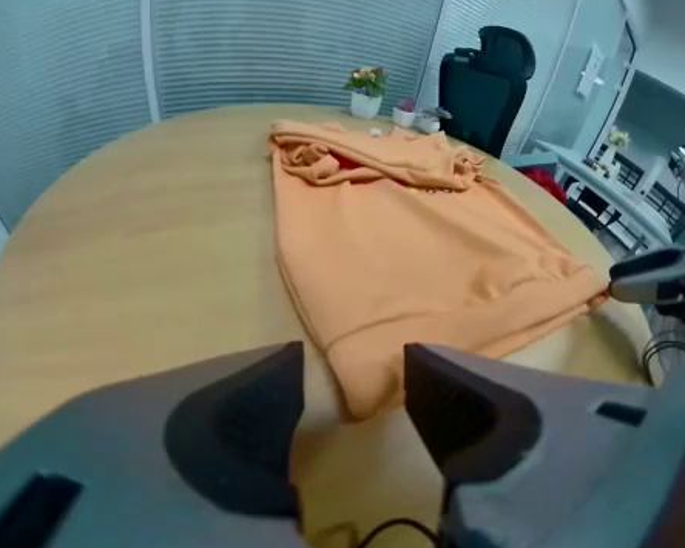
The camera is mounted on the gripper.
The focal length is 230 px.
Please give distance of point (543, 170) from point (261, 292). (Unit: cm) Leave out the unit. 105.8
Of point (543, 170) and point (329, 13), which lies nearer to the camera? point (329, 13)
i need the depth for point (286, 110)
(Unit: cm) Leave out the unit. 52.4
Which is nearer to us in this shot, point (412, 96) or point (364, 224)? point (364, 224)
Is distance camera to point (403, 105) smaller than 20 centimeters? no
From this vantage point, how far off is point (261, 292)? (Unit: cm) Leave out the unit. 16.9
